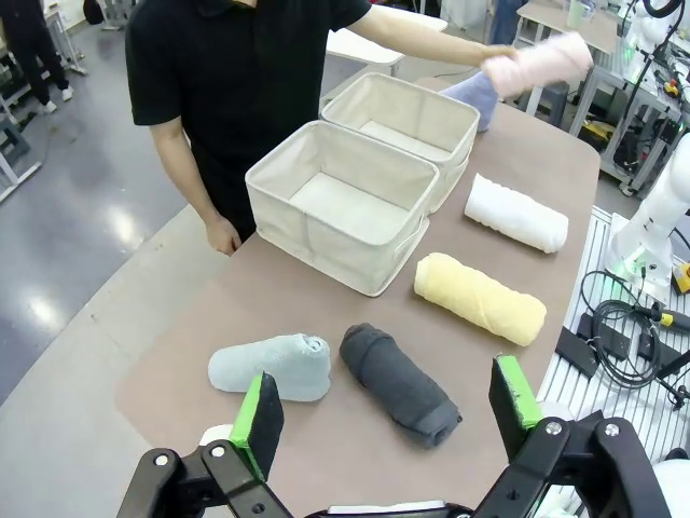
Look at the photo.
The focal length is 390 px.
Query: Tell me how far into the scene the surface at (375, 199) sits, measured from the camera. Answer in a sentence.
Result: The range from the camera to the surface at (375, 199) is 0.79 meters.
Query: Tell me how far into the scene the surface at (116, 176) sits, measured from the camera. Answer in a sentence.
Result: The range from the camera to the surface at (116, 176) is 2.16 meters.
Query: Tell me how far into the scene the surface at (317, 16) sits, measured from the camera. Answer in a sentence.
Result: The range from the camera to the surface at (317, 16) is 0.65 meters.
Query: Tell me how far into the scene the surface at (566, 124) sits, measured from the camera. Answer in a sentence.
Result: The range from the camera to the surface at (566, 124) is 2.41 meters.
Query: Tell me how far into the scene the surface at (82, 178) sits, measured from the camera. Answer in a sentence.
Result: The range from the camera to the surface at (82, 178) is 2.16 meters.
